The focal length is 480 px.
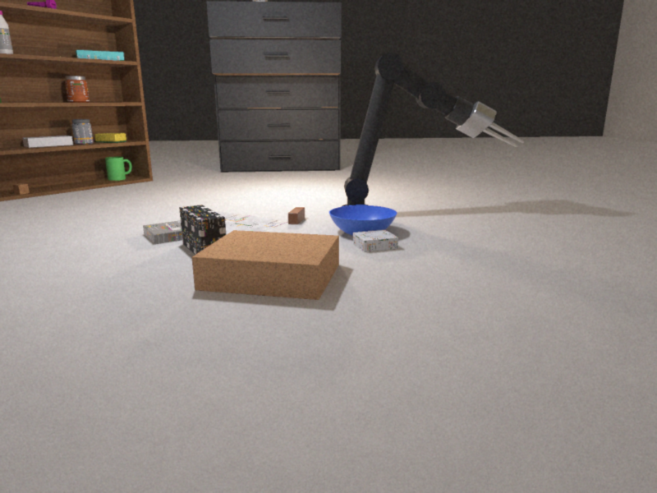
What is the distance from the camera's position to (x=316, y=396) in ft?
1.914

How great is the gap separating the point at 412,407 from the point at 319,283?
34.2 centimetres

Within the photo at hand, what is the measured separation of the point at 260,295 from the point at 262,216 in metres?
0.649

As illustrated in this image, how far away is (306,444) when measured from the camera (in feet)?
1.644

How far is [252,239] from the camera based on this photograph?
1007 millimetres

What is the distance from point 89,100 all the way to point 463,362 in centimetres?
203.5

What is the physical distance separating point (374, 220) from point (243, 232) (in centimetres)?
34.4

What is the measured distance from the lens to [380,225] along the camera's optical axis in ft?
4.052

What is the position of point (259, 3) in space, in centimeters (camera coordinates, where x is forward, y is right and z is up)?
(212.0, -30.8, 107.8)

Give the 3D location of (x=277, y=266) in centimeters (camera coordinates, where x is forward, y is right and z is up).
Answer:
(86.4, -9.3, -3.6)

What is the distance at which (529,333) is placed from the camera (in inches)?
29.13

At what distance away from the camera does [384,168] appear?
2.562 metres

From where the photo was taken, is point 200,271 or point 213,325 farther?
point 200,271

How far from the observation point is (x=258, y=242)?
3.227ft

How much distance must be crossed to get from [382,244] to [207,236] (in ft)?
1.343

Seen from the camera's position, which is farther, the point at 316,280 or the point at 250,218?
the point at 250,218

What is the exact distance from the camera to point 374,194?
1.857 metres

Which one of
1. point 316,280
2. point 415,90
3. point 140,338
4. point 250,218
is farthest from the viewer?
point 250,218

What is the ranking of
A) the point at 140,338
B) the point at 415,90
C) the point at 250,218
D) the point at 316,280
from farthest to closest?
the point at 250,218, the point at 415,90, the point at 316,280, the point at 140,338

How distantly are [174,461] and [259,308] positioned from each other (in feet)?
1.219

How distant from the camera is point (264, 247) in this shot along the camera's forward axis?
37.41 inches

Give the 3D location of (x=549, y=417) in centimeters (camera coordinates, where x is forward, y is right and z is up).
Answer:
(54.2, 25.1, -19.4)
